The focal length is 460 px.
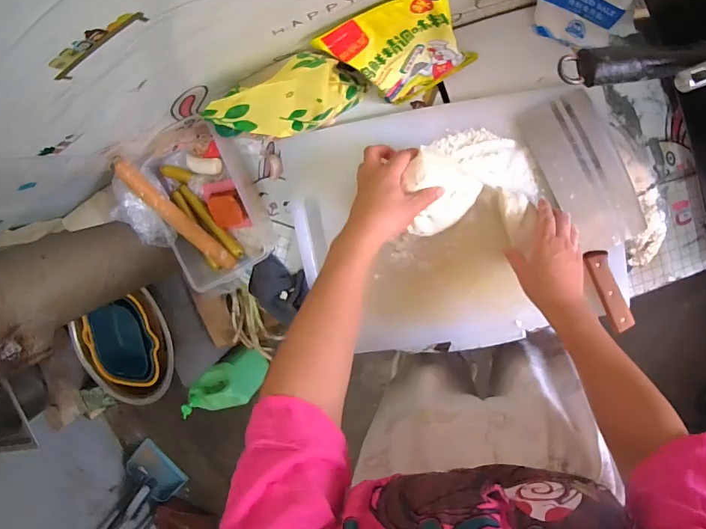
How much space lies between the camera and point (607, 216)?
0.523m

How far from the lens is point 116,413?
1.687m

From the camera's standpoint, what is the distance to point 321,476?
0.309m

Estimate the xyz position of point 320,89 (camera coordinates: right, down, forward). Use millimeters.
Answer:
(-39, -179, 455)

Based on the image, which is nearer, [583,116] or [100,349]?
[583,116]

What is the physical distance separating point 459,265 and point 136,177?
1.498ft

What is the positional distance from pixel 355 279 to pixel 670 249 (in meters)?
0.445

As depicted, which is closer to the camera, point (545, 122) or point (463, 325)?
point (545, 122)

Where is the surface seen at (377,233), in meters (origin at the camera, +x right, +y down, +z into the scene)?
(0.024, -0.030, 0.458)

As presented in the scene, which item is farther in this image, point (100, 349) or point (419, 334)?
point (100, 349)

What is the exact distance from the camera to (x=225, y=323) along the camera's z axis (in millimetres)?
1263

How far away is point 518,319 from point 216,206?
450 mm

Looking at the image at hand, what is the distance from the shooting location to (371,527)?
0.963 feet

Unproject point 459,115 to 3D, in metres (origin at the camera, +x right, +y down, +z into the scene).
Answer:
(0.131, -0.189, 0.553)

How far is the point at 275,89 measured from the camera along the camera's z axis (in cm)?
44.6

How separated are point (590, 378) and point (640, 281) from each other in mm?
238

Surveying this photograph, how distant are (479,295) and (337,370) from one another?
0.910 ft

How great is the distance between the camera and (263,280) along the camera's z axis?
657 millimetres

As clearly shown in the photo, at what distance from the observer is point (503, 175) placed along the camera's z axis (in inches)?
21.71

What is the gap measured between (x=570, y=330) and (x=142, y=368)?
3.214ft

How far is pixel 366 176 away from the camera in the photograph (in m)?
0.512

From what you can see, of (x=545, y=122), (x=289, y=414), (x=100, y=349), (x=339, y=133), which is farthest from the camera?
(x=100, y=349)

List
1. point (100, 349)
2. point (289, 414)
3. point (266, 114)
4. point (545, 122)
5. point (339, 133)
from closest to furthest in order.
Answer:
point (289, 414), point (266, 114), point (545, 122), point (339, 133), point (100, 349)
